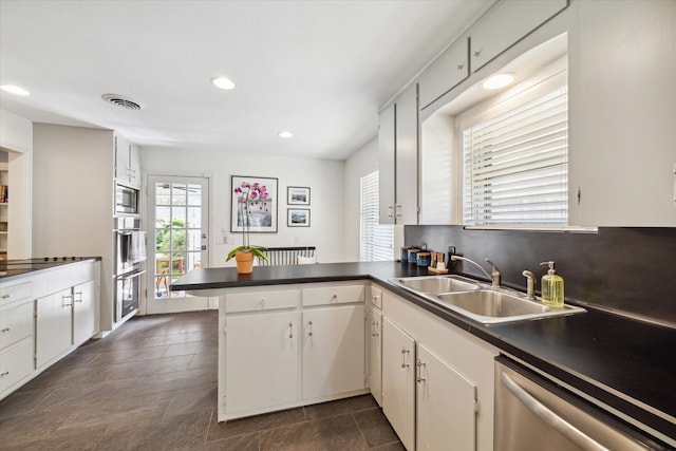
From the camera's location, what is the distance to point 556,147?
135cm

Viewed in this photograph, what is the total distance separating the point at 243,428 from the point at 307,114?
2.64 metres

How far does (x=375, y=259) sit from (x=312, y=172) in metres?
1.92

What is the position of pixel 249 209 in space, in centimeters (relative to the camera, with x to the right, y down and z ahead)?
(-139, -25, 430)

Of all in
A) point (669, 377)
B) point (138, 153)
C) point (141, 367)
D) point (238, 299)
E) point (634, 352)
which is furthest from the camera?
point (138, 153)

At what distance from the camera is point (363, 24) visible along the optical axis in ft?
4.94

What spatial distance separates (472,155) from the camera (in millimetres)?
1866

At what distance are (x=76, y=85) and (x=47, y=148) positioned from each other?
1447 millimetres

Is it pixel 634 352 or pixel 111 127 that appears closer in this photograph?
pixel 634 352

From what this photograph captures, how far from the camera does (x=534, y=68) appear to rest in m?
1.32

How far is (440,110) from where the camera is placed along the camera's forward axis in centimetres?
181

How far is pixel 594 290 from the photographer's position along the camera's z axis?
122 centimetres

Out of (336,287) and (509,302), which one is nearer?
(509,302)

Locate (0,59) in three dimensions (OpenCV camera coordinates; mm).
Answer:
(-2222, -1092, 1794)

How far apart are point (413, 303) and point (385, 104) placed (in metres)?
1.81

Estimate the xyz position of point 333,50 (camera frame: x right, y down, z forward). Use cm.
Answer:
(-3, -110, 172)

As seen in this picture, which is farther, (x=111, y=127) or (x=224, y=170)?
(x=224, y=170)

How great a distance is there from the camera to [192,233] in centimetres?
412

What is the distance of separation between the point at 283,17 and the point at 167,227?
11.8 feet

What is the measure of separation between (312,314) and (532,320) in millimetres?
1298

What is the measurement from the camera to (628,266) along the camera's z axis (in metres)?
1.11

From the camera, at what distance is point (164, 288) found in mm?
4055

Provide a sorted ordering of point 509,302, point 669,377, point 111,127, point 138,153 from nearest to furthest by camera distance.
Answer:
point 669,377, point 509,302, point 111,127, point 138,153
